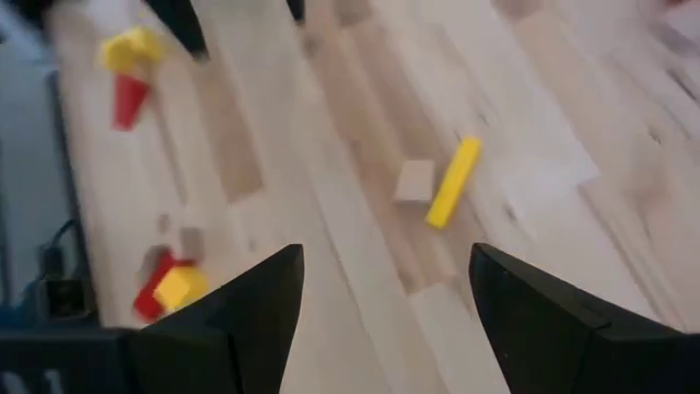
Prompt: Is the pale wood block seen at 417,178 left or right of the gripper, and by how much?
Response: Something like 4.4cm right.

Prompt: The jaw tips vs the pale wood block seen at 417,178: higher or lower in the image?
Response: In the image, the jaw tips appear lower than the pale wood block seen at 417,178.

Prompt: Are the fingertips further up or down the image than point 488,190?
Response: The fingertips are further down in the image.

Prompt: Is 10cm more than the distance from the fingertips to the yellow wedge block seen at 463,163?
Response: No.

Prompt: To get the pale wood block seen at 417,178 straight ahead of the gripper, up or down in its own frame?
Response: Move the gripper down.

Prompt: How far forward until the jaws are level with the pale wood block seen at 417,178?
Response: 20.0cm or so.

